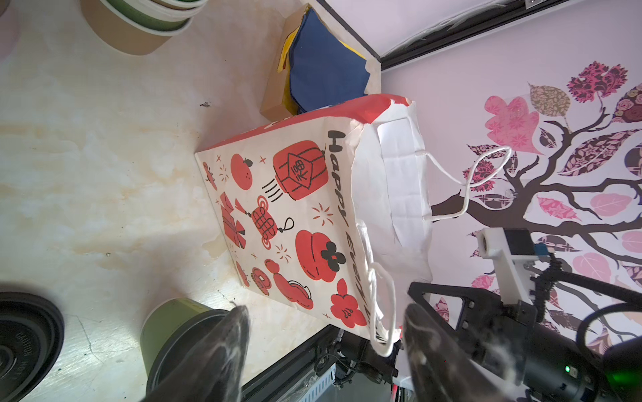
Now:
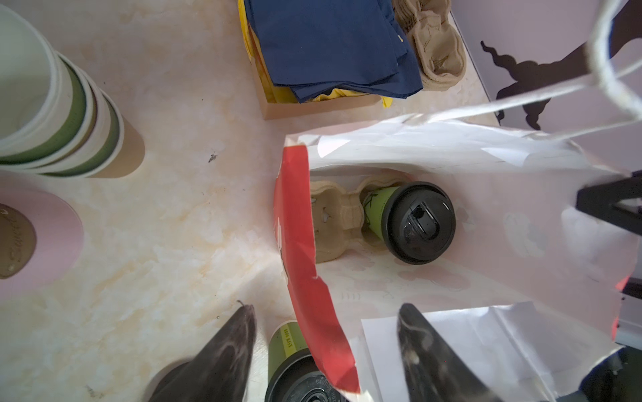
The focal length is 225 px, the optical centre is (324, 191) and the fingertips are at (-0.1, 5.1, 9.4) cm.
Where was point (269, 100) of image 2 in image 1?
[282, 102]
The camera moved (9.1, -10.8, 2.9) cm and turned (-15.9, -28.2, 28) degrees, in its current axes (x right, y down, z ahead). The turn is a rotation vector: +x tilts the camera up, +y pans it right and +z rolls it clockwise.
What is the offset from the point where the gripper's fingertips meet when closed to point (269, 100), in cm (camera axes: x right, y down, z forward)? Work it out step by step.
Match in image 1: (282, 102)
Lens distortion: small
With the camera's turn undone = (282, 102) rotated by (15.9, 28.2, -28) degrees = (334, 31)
Shift in y = 31 - 100 = -69 px
Pixels from centre = 31 - 191 = -160 px
Depth = (focal length * move down - pixels from centre * move ahead) / shift = (225 * (-10.8) - (-160) * 2.9) / (-69) = (-2430 - (-464)) / (-69) = -1966 / (-69) = 28.5 cm
Right of the camera ≈ -7.0 cm
Down from the camera ≈ -10.8 cm
Offset = (right, down, depth) - fingertips = (-7.0, -10.8, 28.5) - (-0.1, 5.1, 9.4) = (-6.9, -15.9, 19.1) cm
Would the fingertips close on that exact spot? no
